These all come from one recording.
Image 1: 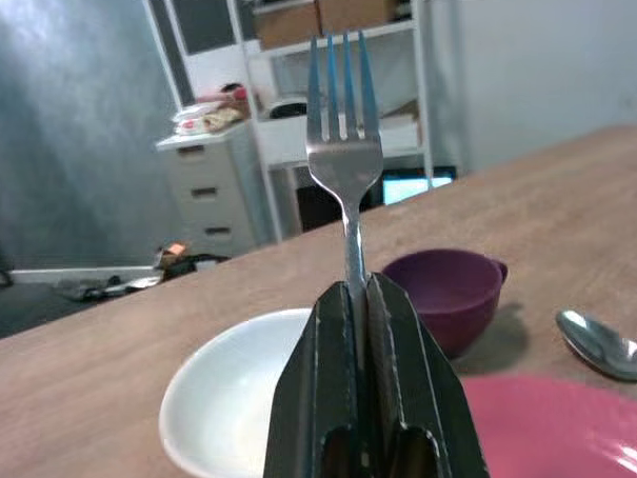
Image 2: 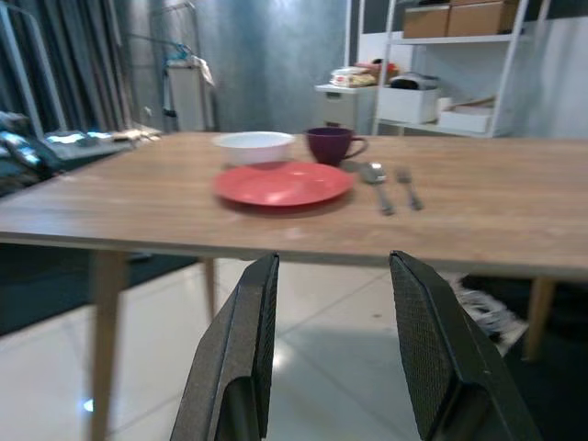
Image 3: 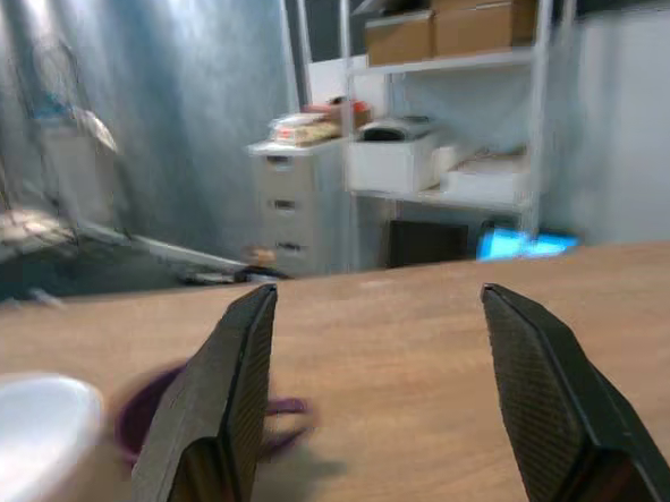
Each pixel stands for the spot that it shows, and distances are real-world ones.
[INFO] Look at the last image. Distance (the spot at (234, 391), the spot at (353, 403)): 30.1 centimeters
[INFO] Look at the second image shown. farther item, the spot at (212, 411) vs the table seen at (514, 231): The table seen at (514, 231)
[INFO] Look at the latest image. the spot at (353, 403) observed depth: 35.6 centimeters
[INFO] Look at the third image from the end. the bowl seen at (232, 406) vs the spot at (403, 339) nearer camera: The spot at (403, 339)
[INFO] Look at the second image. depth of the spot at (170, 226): 46.1 centimeters
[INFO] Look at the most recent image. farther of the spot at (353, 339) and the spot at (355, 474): The spot at (353, 339)
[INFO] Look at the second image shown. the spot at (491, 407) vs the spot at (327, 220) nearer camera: The spot at (491, 407)
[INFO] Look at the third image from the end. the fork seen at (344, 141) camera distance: 13.3 centimeters
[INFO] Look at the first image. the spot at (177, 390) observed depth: 31.1 centimeters
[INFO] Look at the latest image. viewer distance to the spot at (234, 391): 7.2 centimeters
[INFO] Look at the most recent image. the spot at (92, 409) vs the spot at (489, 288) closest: The spot at (489, 288)
